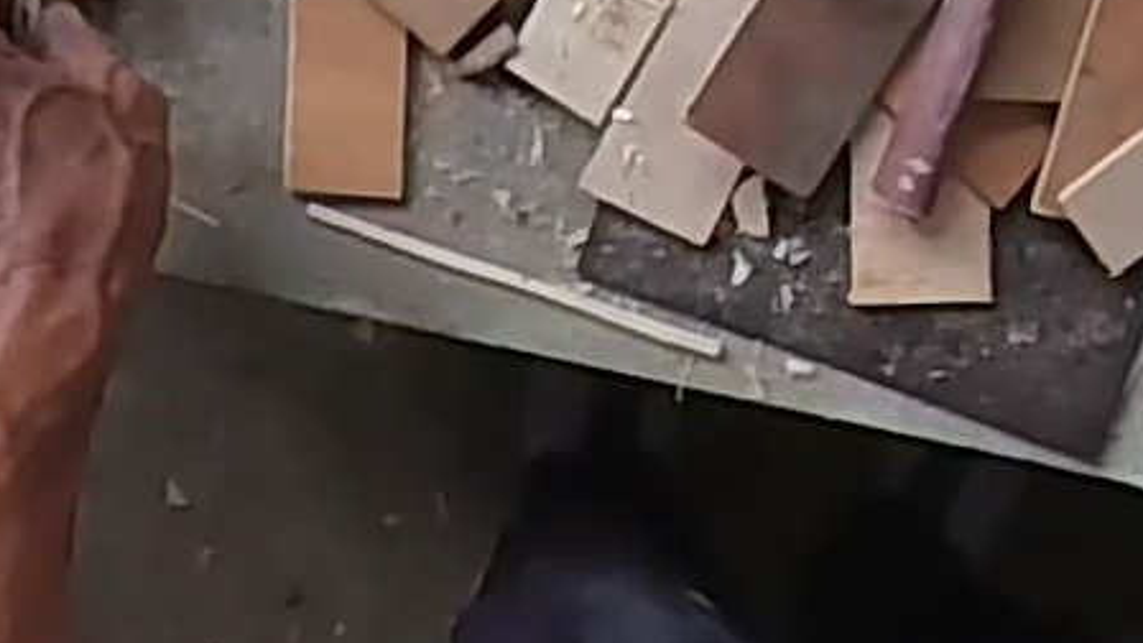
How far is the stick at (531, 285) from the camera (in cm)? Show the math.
Edges: (306, 208), (725, 353)
True size ≈ 15.0 cm
Apparent size = sqrt((725 - 306)^2 + (353 - 208)^2) = 443 px
Focal length ≈ 1670 px
Distance = focal length * true size / apparent size = 1670 * 15.0 / 443 = 56.5 cm
